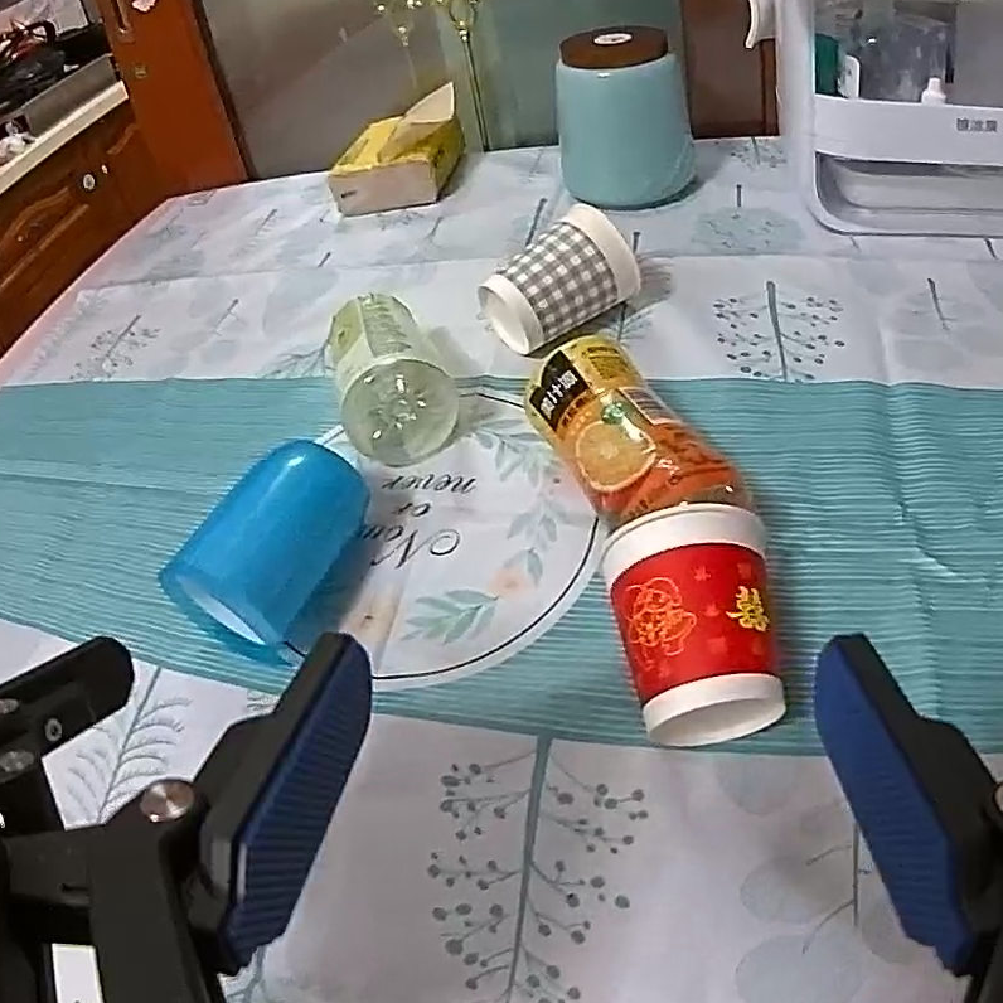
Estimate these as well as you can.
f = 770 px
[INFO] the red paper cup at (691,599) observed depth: 27 cm
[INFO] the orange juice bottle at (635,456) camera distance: 33 cm
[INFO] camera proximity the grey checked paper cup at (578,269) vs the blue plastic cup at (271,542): the blue plastic cup
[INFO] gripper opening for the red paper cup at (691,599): 6 cm
